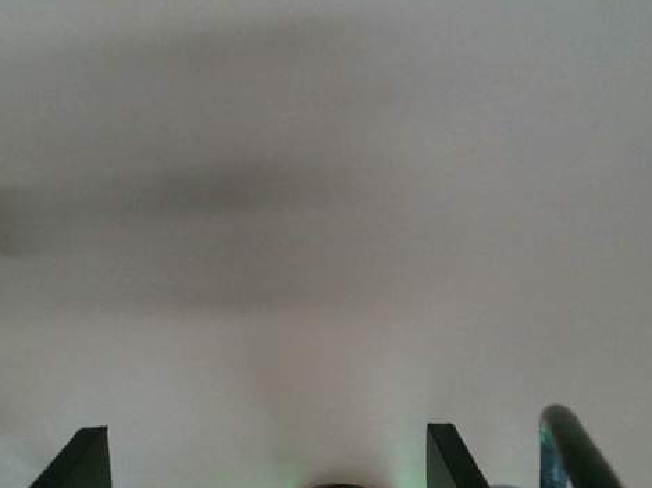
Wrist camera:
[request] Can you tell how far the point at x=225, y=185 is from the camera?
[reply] 49.2 cm
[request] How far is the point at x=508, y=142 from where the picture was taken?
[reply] 45.8 cm
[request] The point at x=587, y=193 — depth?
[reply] 47.4 cm
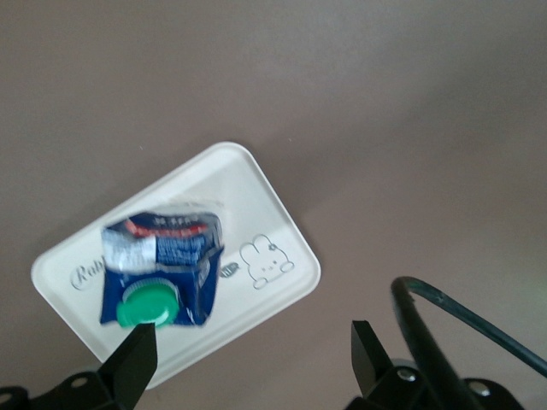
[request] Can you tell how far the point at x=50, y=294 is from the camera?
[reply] 40.3 cm
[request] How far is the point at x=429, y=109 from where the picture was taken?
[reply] 39.8 cm
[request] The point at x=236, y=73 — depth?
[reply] 37.3 cm
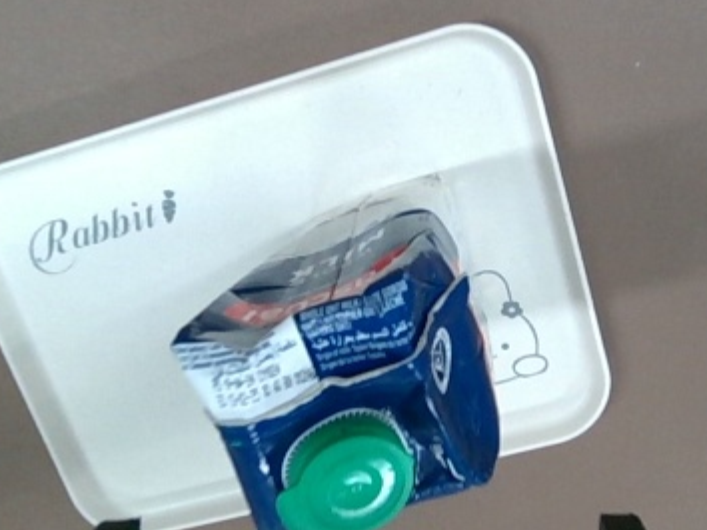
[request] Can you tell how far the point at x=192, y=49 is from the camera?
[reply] 37.7 cm
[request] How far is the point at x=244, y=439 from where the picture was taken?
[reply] 19.4 cm
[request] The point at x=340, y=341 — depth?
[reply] 18.8 cm
